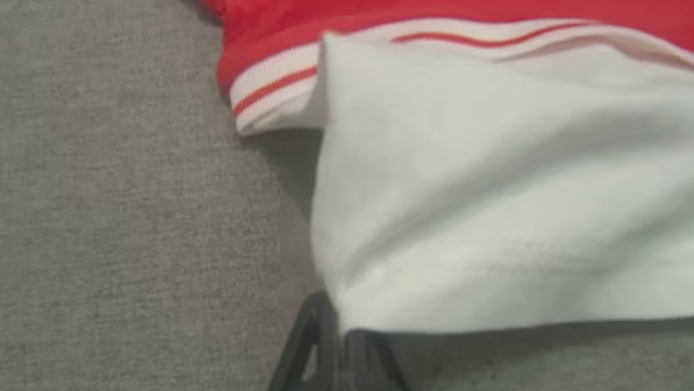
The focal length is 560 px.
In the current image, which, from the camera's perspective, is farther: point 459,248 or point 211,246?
point 211,246

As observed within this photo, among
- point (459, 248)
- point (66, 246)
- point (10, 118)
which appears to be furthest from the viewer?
point (10, 118)

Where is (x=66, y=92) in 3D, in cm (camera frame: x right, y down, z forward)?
(-7.7, -2.8, 15.7)

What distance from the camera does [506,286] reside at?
0.109 meters

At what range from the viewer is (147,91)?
15.8cm

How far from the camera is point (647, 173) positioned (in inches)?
4.64

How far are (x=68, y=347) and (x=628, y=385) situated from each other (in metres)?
0.124

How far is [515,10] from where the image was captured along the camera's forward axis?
0.162m

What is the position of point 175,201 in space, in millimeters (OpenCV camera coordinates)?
(-42, 2, 138)

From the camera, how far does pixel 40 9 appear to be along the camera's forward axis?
0.178 m

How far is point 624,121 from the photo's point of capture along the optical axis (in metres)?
0.115

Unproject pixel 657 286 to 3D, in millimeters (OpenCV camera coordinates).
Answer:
(70, 21, 124)

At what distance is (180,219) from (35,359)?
0.044 metres

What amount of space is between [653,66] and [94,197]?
14.0cm

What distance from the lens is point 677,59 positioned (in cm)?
14.2

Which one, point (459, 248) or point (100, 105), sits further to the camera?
point (100, 105)

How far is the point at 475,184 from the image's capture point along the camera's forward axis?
0.351 ft

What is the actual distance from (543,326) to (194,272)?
8.1 centimetres

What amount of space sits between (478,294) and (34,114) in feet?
0.409

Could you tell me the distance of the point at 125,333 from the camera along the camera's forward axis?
121 millimetres

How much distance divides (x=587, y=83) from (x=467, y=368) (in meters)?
0.069

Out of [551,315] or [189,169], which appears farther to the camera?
[189,169]

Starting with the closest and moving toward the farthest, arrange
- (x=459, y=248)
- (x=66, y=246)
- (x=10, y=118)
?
1. (x=459, y=248)
2. (x=66, y=246)
3. (x=10, y=118)
